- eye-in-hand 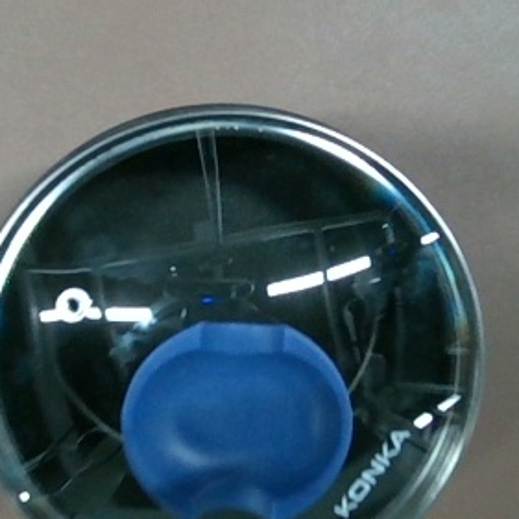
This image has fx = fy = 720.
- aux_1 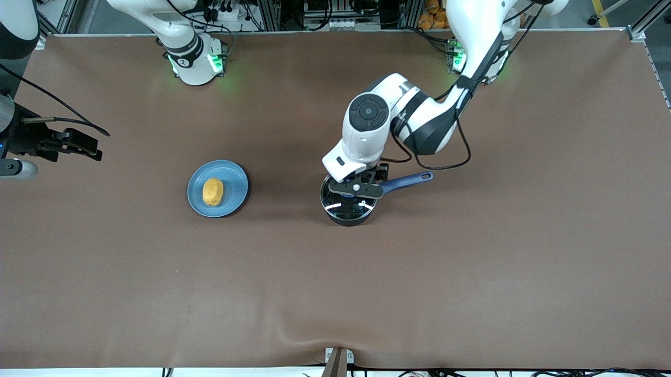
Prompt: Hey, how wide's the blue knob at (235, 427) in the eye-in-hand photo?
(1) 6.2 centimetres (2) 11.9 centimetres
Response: 1

